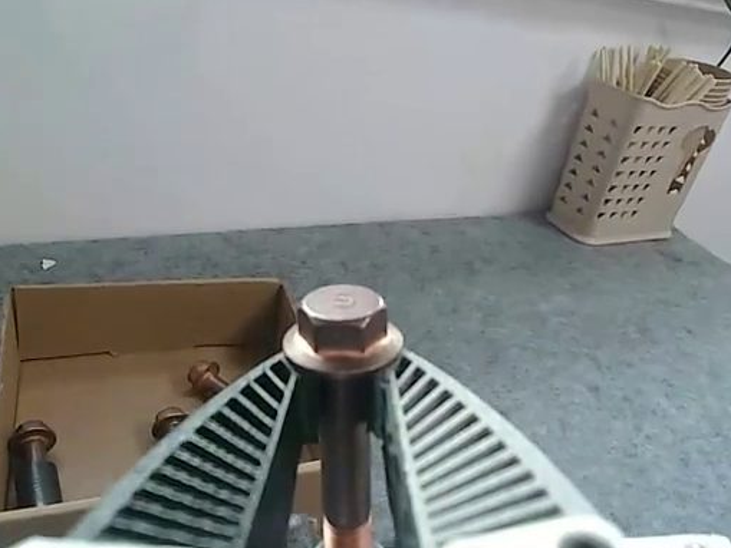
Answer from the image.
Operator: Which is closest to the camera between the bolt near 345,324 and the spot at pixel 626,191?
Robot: bolt near 345,324
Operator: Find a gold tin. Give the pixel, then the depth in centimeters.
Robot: no gold tin in this image
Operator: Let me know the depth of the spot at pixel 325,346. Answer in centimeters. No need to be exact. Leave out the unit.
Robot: 12
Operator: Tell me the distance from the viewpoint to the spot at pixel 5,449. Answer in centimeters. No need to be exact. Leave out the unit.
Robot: 30
